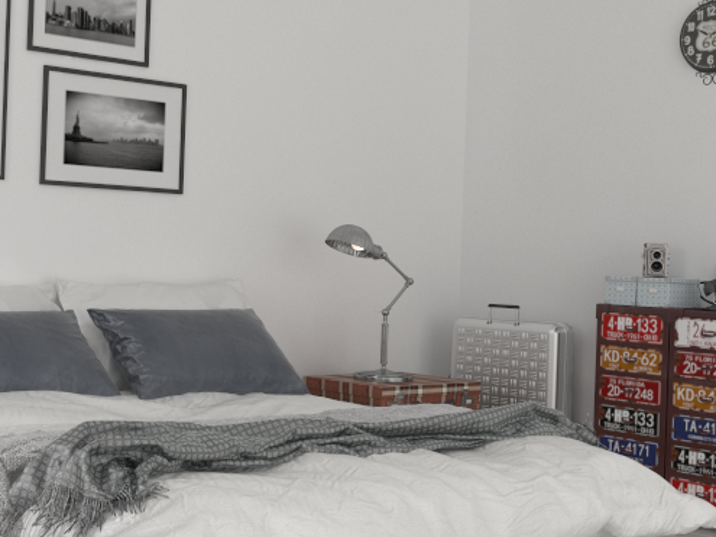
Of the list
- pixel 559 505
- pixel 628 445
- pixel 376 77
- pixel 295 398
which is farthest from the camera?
pixel 376 77

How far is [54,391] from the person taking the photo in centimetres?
441

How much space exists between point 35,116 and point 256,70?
1203 millimetres

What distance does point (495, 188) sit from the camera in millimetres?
6794

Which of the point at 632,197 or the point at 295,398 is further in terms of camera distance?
the point at 632,197

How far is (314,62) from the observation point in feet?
20.3

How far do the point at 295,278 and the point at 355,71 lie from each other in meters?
1.09

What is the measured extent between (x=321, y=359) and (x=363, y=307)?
14.7 inches

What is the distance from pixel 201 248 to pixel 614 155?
205 cm

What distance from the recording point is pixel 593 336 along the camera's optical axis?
6340mm

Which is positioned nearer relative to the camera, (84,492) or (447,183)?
(84,492)

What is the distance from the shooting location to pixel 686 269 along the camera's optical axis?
5.99 meters

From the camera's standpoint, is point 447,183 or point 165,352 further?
point 447,183

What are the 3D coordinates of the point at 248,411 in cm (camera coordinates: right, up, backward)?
(-39, -51, -454)

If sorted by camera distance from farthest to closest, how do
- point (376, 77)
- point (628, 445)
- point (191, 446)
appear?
point (376, 77), point (628, 445), point (191, 446)

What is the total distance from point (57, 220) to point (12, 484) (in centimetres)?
197

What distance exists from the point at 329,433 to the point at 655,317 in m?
2.44

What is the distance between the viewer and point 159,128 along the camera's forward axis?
5.54m

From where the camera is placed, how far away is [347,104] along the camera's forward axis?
6.34 meters

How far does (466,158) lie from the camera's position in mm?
6939

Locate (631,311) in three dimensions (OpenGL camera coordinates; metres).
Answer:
(1.21, -0.19, -5.86)

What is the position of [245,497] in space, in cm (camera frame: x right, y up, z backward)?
(-27, -55, -310)

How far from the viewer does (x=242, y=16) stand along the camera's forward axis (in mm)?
5851
